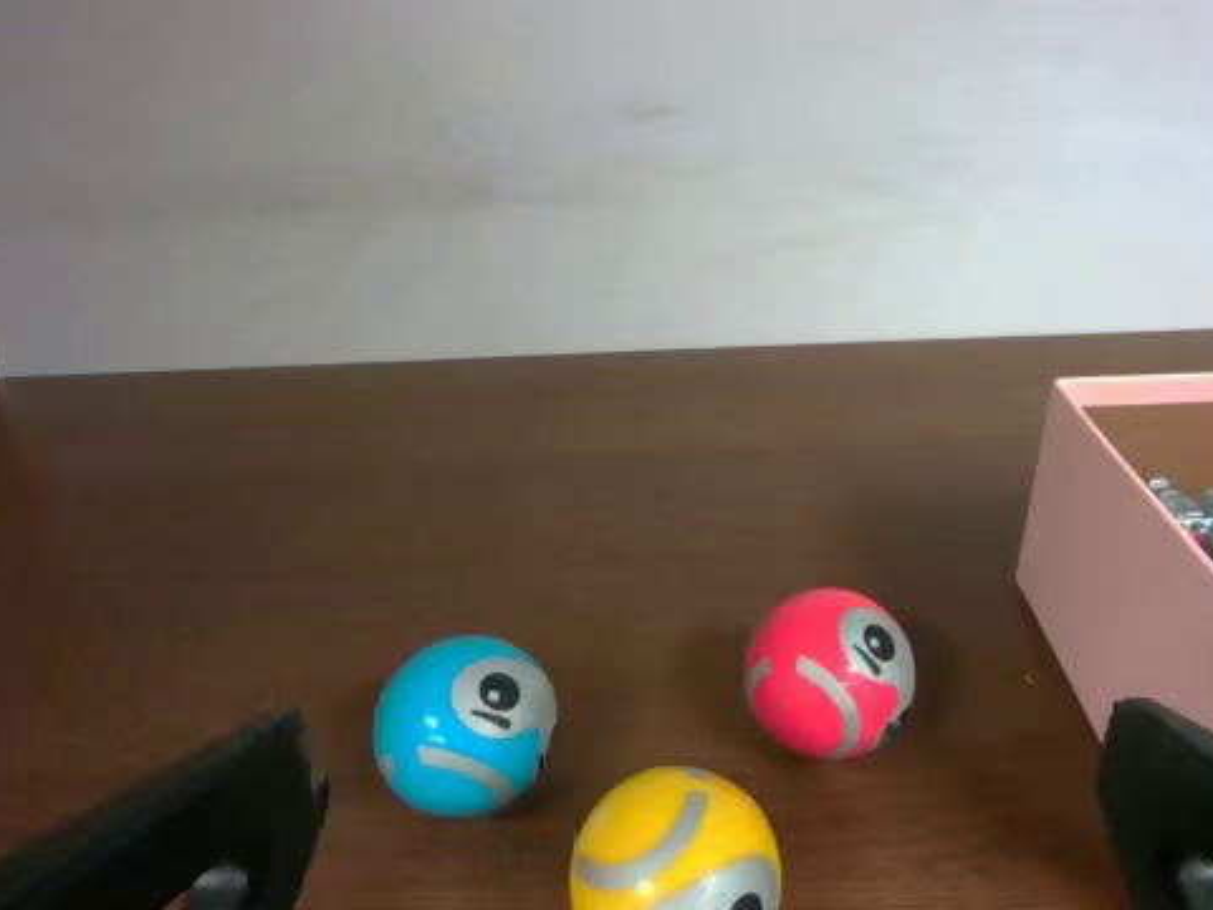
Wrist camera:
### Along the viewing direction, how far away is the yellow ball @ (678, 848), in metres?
around 0.208 metres

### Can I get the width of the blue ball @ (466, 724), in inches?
around 2.2 inches

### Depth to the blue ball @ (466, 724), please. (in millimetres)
around 250 millimetres

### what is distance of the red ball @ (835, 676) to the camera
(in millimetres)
around 267 millimetres

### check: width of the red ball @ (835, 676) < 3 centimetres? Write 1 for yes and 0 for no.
0

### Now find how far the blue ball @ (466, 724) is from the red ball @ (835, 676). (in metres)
around 0.117 metres

